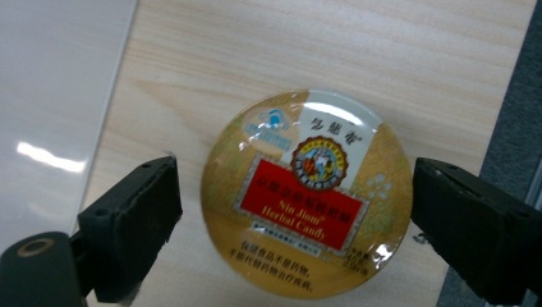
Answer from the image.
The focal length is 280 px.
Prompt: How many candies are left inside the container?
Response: The photo can't show how many candies are inside, so I can't tell.

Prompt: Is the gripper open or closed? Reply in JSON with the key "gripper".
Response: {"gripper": "open"}

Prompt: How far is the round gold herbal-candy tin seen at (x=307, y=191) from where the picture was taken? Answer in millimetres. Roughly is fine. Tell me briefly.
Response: Maybe 92 mm.

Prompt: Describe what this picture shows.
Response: A round gold tin with a red label reading "Nin Jiom Herbal Candy" lies on a light wood-grain surface between two black gripper fingers, with a glossy white surface at the left and a dark grey area at the right.

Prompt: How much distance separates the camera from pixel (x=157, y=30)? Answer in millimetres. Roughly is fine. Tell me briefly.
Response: Maybe 112 mm.

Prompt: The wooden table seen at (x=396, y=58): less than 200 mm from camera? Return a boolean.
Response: True

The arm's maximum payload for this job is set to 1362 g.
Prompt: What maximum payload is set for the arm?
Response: 1362 g

